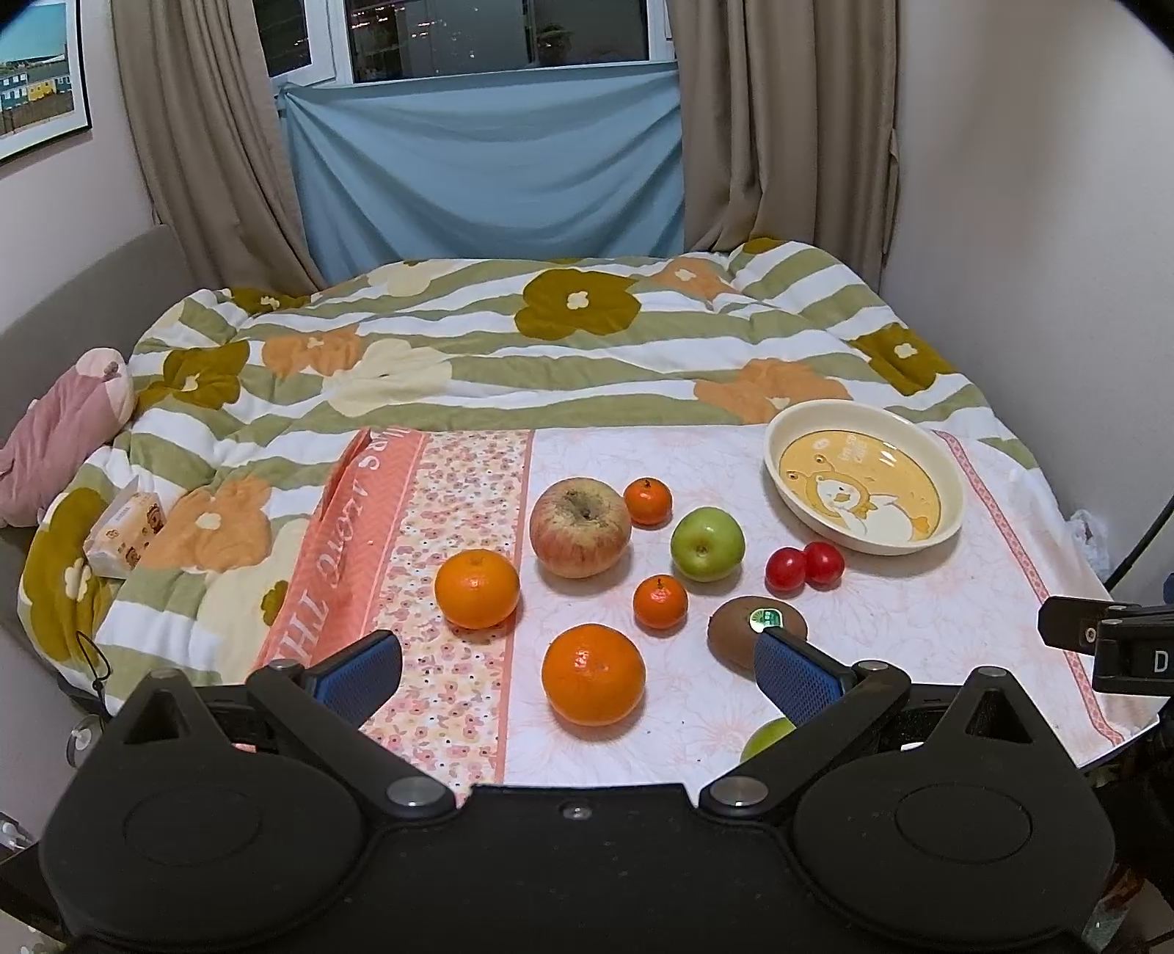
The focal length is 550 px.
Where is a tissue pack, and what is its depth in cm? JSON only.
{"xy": [122, 533], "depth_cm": 60.6}
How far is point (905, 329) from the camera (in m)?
1.016
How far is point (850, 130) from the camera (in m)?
1.111
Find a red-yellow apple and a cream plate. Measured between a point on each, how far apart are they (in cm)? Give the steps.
Red-yellow apple: pixel (580, 525), depth ≈ 36.8 cm
Cream plate: pixel (800, 507), depth ≈ 39.9 cm
Difference in the image plane ≈ 17.0 cm
Depth difference = 39.9 − 36.8 = 3.1 cm
Distance = √(difference in the image plane² + depth difference²) = √(17.0² + 3.1²) = 17.3 cm
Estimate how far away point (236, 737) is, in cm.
8.5
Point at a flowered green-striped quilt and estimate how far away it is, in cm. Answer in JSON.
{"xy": [478, 346], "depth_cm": 102.7}
